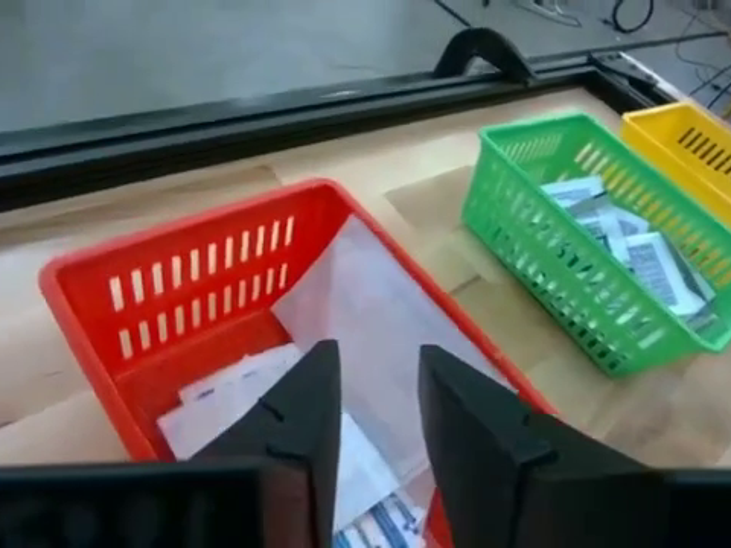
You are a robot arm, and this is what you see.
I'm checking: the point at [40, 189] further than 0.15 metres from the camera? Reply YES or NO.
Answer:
YES
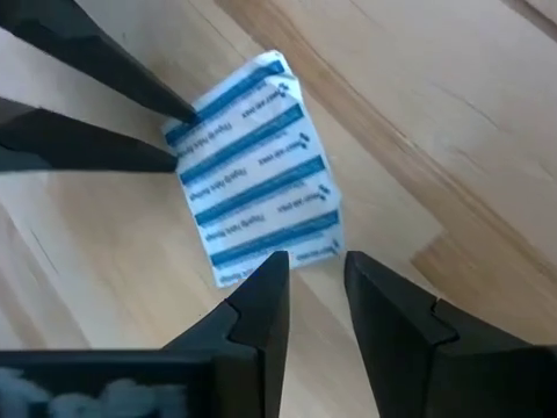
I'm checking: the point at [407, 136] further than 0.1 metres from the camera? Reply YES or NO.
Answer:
NO
